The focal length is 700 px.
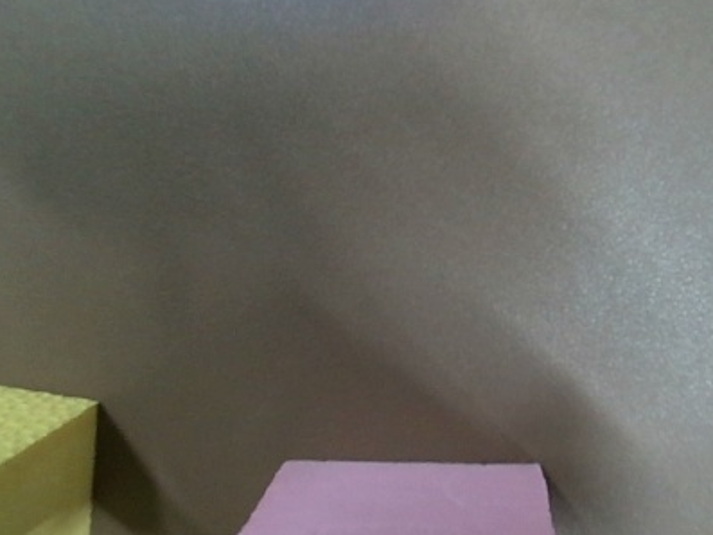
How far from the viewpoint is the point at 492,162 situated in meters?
0.149

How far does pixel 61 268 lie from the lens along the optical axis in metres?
0.167

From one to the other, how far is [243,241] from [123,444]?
2.34 inches

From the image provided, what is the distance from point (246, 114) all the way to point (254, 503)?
9.2 centimetres

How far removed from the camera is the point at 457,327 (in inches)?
6.10

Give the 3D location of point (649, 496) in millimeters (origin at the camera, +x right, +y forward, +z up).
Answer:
(68, 154, -53)

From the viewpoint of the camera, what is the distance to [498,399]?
15.6 centimetres

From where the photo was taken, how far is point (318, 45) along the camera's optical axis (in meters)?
0.152

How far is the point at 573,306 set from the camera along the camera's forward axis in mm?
151

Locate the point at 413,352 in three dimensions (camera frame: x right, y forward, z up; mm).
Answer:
(13, 157, -20)

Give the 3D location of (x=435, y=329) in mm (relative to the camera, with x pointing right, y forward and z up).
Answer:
(18, 156, -14)

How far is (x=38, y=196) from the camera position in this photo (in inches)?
6.53

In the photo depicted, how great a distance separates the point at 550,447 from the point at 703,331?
1.70 inches

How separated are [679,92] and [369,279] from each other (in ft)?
0.252

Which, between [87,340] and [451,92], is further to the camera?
[87,340]

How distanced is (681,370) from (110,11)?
0.148 m

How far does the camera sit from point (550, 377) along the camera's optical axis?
0.153m

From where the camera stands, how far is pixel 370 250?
0.156 m

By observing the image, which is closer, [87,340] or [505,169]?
[505,169]

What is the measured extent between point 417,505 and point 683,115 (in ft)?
0.322
